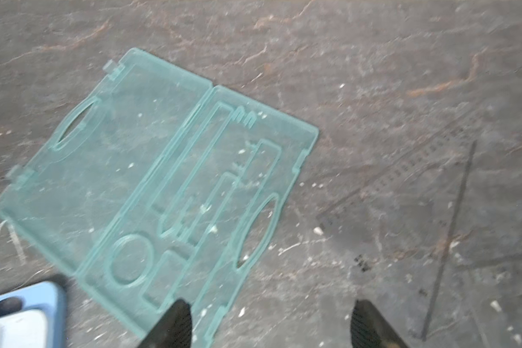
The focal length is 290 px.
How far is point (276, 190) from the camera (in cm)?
31.7
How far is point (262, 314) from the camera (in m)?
0.27
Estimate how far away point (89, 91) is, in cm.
41.2
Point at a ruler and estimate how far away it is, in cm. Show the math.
Pixel: (429, 156)
Endpoints: (329, 227), (483, 122)
Size in pixels = sqrt((483 - 329)**2 + (227 - 122)**2) = 186 px
Physical size ~ 21.4 cm
Distance = focal length * physical size / size in pixels = 290 * 21.4 / 186 = 33.4 cm
